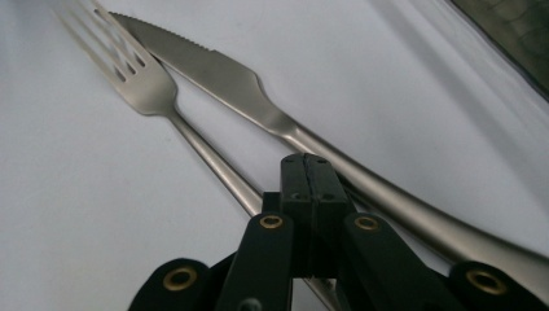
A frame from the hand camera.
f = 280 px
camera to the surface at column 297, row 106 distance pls 12.7 centimeters
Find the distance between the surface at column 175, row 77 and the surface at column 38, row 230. 9.0 centimeters
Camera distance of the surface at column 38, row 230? 12.0 centimeters
